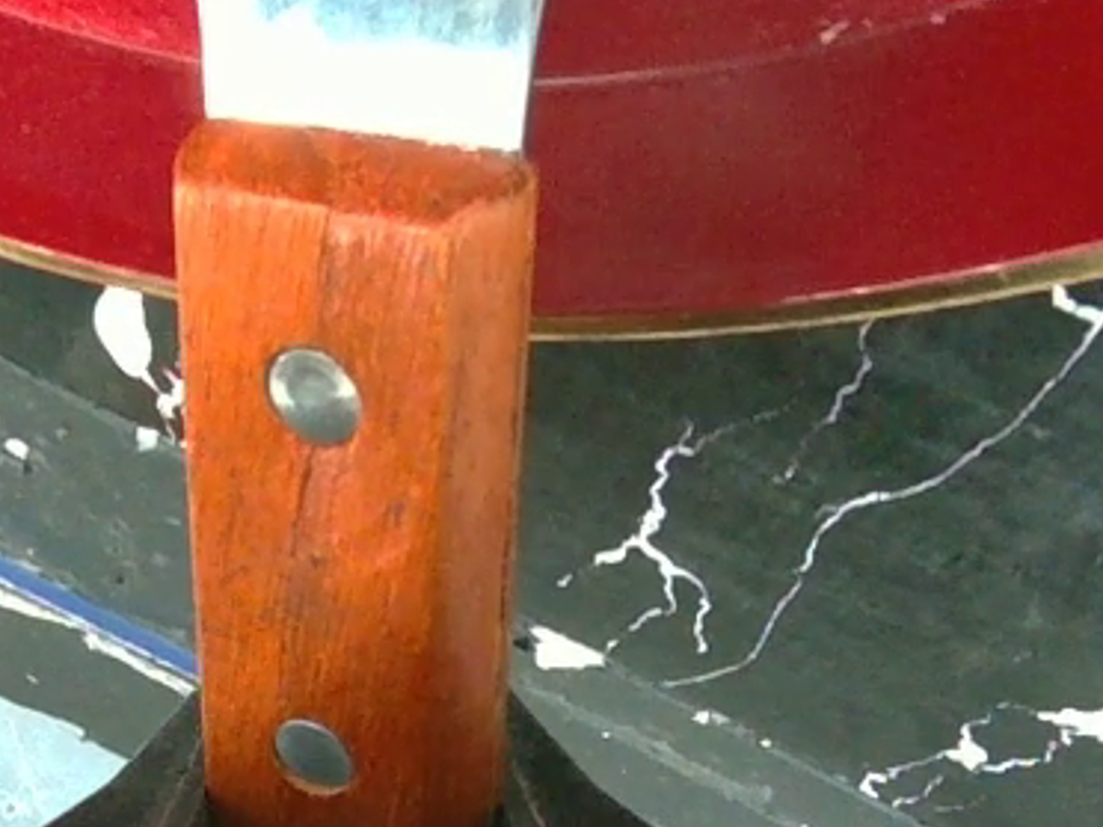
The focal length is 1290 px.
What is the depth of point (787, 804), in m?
0.21
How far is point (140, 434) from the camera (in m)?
0.20
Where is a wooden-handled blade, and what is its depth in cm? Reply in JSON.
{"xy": [357, 241], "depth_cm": 7.6}
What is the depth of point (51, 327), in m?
0.19
